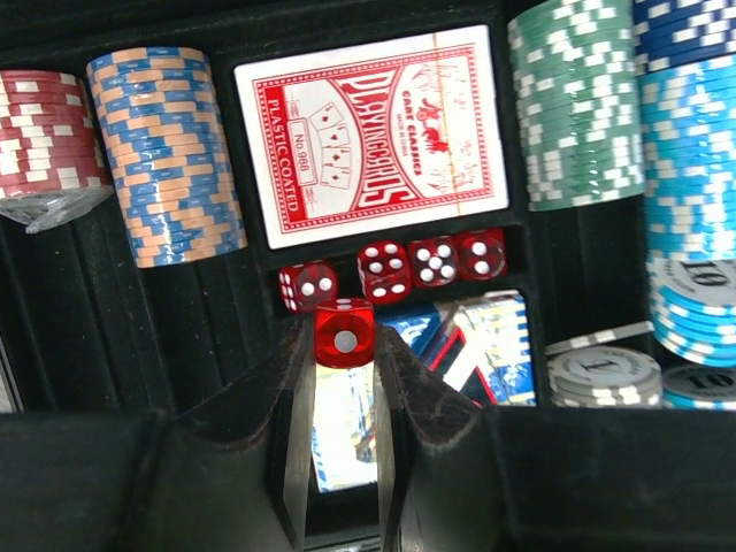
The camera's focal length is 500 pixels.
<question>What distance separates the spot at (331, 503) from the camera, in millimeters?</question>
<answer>196</answer>
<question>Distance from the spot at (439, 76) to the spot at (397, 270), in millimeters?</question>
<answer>71</answer>
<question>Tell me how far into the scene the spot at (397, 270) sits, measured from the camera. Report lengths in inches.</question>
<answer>7.3</answer>
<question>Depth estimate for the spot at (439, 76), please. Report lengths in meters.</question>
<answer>0.177</answer>
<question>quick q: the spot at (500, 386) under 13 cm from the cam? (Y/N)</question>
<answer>N</answer>
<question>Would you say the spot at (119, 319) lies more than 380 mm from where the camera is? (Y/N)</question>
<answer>N</answer>
